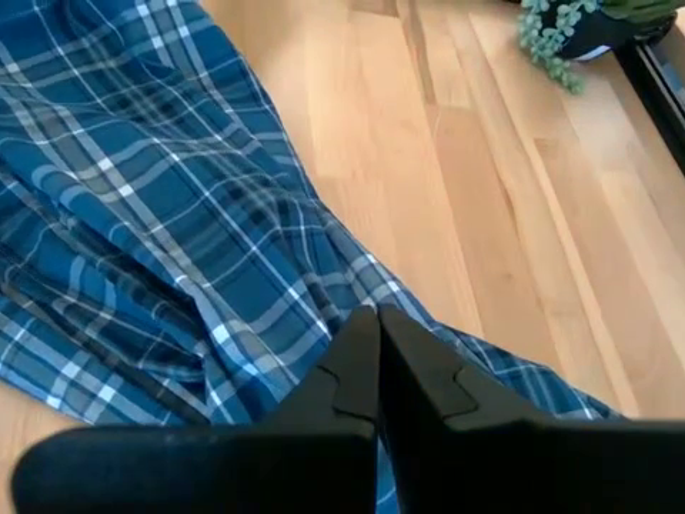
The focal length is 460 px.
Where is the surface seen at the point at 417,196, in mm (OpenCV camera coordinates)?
(51, -41, 320)

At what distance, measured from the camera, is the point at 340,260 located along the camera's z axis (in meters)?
0.262

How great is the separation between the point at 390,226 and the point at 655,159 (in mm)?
278

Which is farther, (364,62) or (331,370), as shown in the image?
(364,62)

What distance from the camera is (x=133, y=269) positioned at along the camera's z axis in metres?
0.226

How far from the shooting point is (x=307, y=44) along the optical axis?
368 mm

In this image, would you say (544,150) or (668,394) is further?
(544,150)

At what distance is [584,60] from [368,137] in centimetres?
26.1

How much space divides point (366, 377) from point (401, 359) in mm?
11

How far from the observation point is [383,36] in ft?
1.307

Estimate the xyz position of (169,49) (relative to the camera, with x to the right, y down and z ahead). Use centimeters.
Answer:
(-11.3, -13.5, 29.6)

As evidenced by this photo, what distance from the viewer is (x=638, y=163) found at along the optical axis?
40.5 centimetres

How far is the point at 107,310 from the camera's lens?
0.717 ft

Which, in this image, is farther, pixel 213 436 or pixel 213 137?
pixel 213 137

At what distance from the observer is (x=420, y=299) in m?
0.281

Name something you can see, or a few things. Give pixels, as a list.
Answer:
- shirt (274, 317)

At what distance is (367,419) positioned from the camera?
59 mm

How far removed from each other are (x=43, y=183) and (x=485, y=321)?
253 mm
